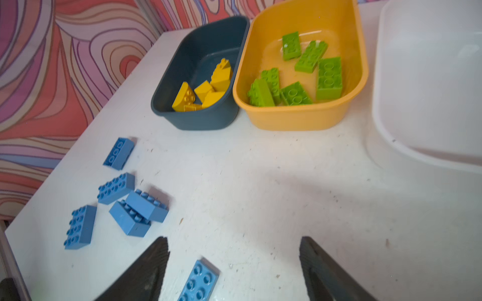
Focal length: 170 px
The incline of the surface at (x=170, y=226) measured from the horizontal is 0 degrees.
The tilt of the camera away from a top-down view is 34 degrees.
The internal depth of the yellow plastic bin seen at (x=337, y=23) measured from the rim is 6.4 cm.
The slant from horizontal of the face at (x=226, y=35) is 79 degrees.
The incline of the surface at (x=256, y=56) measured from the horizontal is 80 degrees.
